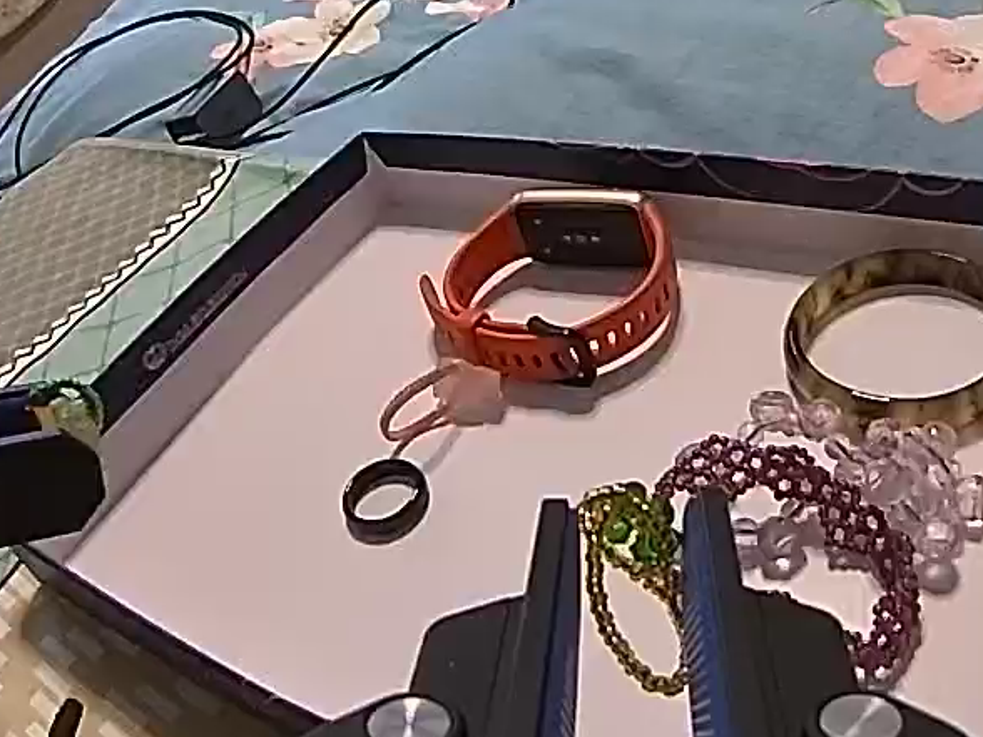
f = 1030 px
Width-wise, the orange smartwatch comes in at 6.6 centimeters.
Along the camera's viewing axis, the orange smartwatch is 30.4 centimeters out.
